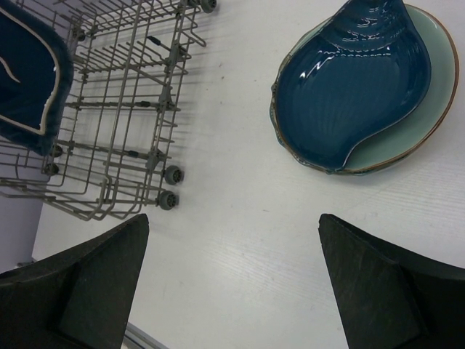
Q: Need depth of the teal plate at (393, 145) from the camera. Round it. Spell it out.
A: Twenty-nine centimetres.
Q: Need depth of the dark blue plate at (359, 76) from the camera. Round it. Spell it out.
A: Thirty centimetres.
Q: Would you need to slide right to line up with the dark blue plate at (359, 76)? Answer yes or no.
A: Yes.
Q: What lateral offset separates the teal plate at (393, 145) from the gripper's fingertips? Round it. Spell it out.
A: Seventeen centimetres right.
